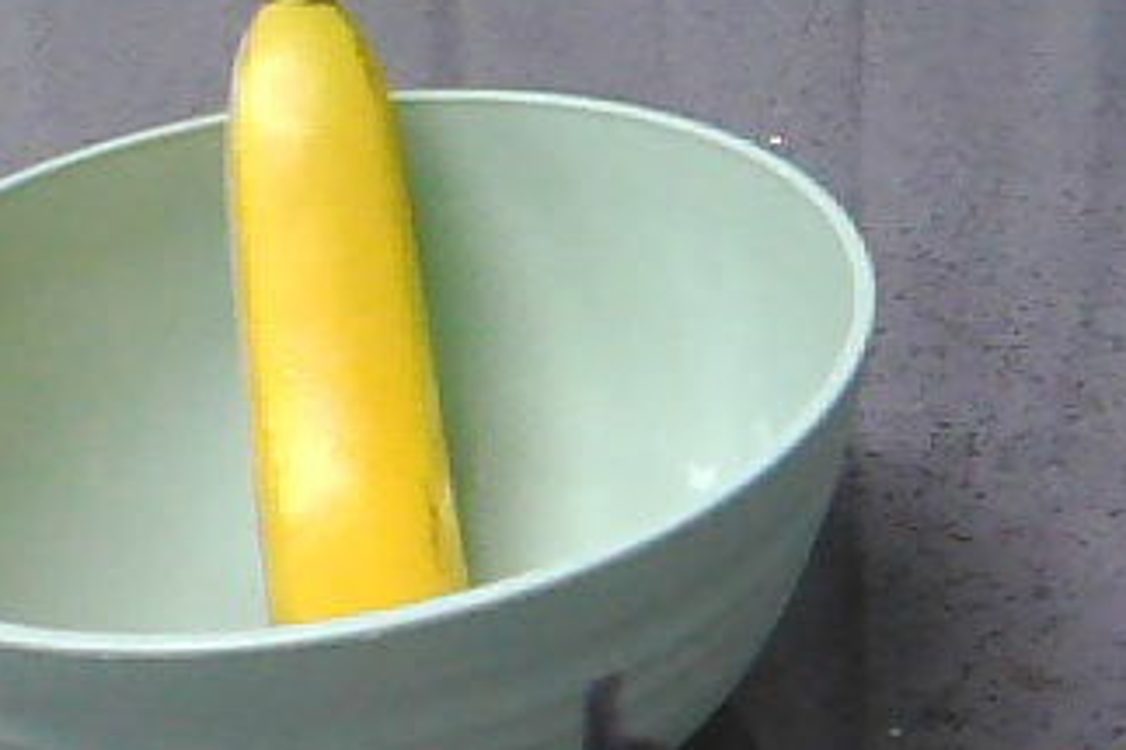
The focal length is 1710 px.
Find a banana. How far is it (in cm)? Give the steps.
Location: (339, 371)
Edge pixels: (242, 312), (418, 287)
Apparent span = sqrt((418 - 242)^2 + (312 - 287)^2) = 178 px
Physical span: about 3.6 cm
Depth = focal length * physical span / apparent span = 1710 * 3.6 / 178 = 34.6 cm
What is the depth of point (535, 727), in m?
0.25
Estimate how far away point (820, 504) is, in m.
0.27
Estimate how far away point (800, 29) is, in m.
0.69
